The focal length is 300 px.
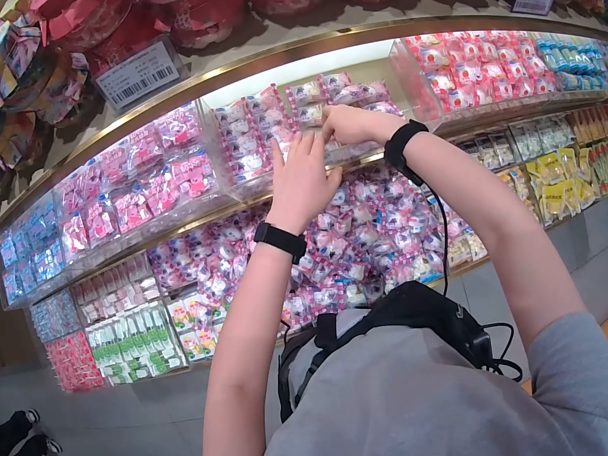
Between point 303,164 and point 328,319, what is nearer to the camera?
point 303,164

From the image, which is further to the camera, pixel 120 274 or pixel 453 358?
pixel 120 274

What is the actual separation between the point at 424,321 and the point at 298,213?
0.736 feet

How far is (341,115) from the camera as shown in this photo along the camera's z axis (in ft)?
1.303

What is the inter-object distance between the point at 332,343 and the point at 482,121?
0.491 meters

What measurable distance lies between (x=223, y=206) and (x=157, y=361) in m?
0.443

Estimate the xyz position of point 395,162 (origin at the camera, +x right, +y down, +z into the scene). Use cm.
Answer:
(11.2, -8.2, 35.7)

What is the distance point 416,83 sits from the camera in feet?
1.475

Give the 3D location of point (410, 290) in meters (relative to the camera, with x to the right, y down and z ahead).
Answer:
(0.166, 0.097, 0.448)

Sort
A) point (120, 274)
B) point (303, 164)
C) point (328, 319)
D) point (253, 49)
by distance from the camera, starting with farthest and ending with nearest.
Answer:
point (120, 274)
point (328, 319)
point (303, 164)
point (253, 49)

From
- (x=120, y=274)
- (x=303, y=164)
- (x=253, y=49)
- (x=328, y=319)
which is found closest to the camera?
(x=253, y=49)

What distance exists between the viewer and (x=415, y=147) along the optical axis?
1.047ft

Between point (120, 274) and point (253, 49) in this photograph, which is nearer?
point (253, 49)

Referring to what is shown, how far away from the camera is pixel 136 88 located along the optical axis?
277 mm

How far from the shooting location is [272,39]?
0.294m

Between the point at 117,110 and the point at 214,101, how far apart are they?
0.218 meters

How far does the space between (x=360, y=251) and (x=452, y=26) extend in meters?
0.427

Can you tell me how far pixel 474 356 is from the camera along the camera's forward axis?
0.353 metres

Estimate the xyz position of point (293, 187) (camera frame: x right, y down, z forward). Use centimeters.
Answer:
(-1.2, -4.8, 35.2)

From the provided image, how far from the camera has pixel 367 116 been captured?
1.211ft

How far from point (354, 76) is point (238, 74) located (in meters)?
0.288

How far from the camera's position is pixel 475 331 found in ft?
1.272

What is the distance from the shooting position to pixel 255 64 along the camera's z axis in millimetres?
302
